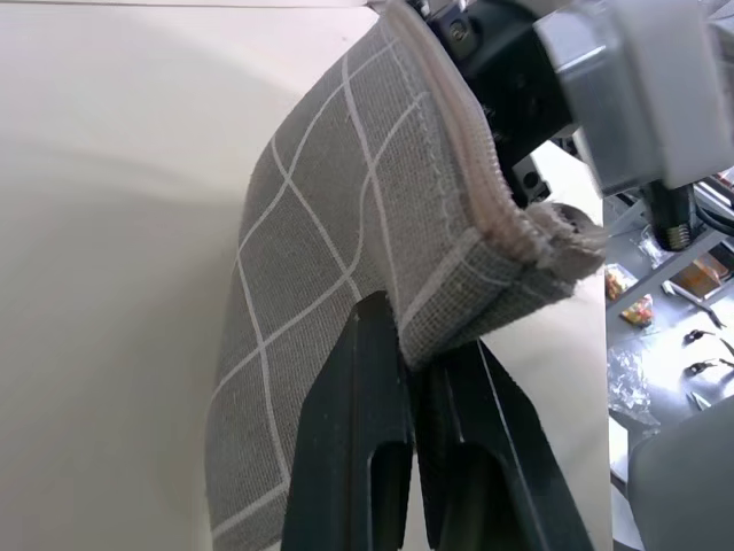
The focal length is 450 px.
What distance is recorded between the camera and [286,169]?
143mm

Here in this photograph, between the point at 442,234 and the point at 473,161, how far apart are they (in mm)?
12

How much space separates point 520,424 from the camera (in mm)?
61

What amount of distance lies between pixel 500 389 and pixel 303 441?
2.8cm

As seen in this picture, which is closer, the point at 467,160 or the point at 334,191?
the point at 467,160

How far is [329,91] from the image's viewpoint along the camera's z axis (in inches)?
5.15

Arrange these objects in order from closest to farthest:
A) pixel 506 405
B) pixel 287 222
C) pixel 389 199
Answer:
pixel 506 405, pixel 389 199, pixel 287 222

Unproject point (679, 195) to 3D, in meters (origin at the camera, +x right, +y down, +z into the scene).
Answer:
(0.079, -0.021, 0.112)

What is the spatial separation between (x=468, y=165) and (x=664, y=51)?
0.167ft

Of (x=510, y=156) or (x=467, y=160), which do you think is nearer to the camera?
(x=467, y=160)

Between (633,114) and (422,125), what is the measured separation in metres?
0.045

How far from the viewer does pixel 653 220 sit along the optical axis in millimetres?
126

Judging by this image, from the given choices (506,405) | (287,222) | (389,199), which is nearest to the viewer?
(506,405)

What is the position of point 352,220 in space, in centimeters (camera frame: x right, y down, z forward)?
(-0.3, -1.4, 10.8)

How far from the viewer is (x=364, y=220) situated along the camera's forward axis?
0.101 metres

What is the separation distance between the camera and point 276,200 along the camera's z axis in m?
0.143

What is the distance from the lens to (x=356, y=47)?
0.126 m

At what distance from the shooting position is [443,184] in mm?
70

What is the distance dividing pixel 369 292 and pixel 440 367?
0.036m

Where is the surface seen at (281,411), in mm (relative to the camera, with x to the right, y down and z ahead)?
(-20, 31, 104)

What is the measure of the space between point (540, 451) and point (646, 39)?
78mm

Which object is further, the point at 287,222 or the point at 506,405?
the point at 287,222

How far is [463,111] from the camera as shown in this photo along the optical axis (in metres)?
0.074
